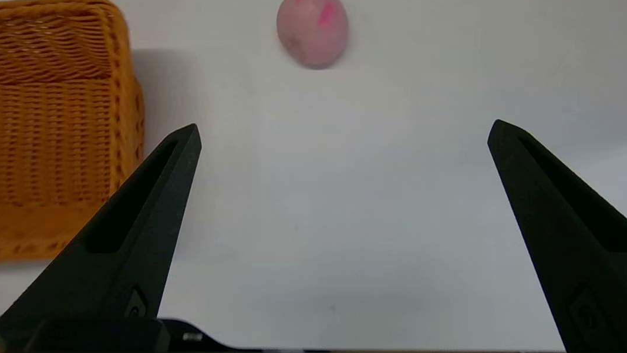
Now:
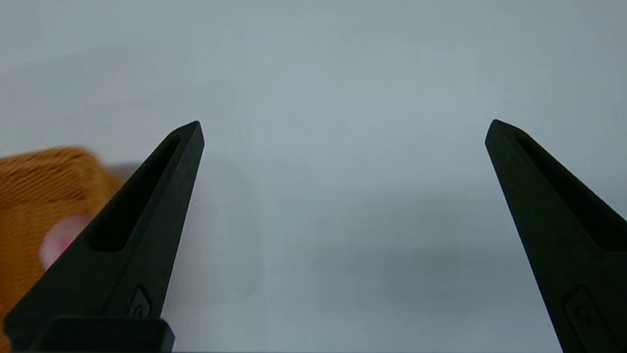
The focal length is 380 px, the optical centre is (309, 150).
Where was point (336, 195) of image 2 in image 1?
[322, 93]
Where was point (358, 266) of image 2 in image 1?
[339, 155]
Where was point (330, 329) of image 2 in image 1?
[309, 213]
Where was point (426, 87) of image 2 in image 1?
[405, 8]
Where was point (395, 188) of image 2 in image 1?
[375, 88]
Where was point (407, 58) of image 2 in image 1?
out of view
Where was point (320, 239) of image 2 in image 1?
[305, 131]
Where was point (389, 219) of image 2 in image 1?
[369, 115]
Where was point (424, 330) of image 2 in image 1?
[394, 208]
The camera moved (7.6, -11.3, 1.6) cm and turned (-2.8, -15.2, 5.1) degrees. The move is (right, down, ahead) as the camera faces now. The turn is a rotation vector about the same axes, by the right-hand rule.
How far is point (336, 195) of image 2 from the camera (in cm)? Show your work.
Match in image 1: (322, 93)
Lens distortion: small
Corrected for the turn = (322, 93) rotated by (2.8, 15.2, -5.1) degrees = (420, 65)
Parallax in y = 65 - 195 = -130 px
Pixels from centre = 65 - 150 = -85 px
Depth = (focal length · move down - pixels from centre · move ahead) / parallax = (380 · (-11.3) - (-85) · 1.6) / (-130) = (-4294 - (-136)) / (-130) = -4158 / (-130) = 32.0 cm
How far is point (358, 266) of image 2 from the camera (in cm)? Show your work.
Match in image 1: (339, 155)
Lens distortion: small
Corrected for the turn = (339, 155) rotated by (2.8, 15.2, -5.1) degrees = (445, 129)
Parallax in y = 129 - 266 = -137 px
Pixels from centre = 129 - 150 = -21 px
Depth = (focal length · move down - pixels from centre · move ahead) / parallax = (380 · (-11.3) - (-21) · 1.6) / (-137) = (-4294 - (-33.6)) / (-137) = -4260.4 / (-137) = 31.1 cm
